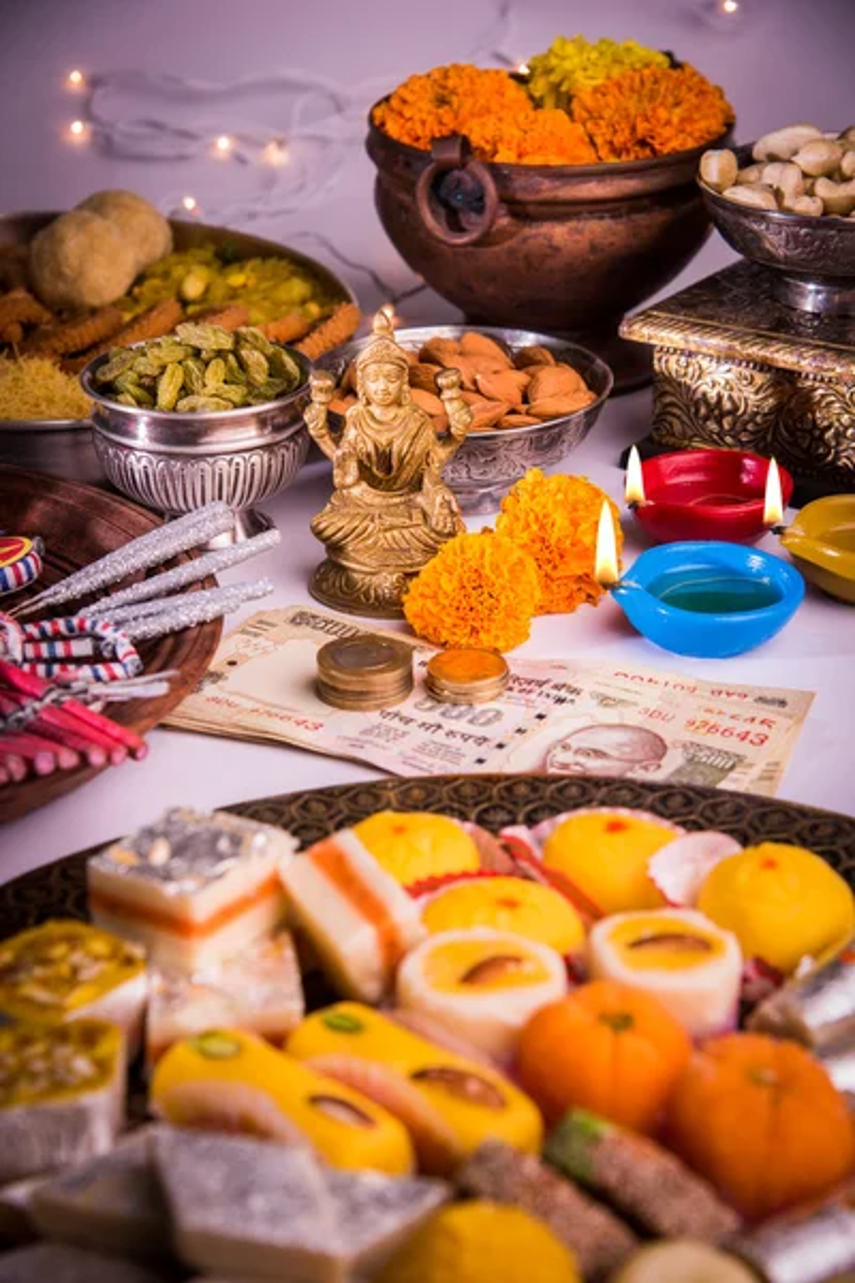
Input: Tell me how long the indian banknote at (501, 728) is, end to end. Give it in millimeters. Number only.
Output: 170
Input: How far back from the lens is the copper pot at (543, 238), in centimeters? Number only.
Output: 89.7
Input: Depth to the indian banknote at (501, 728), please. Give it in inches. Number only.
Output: 28.9
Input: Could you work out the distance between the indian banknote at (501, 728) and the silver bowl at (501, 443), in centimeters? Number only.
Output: 11.8
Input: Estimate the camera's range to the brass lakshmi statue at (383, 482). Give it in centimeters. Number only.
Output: 78.3
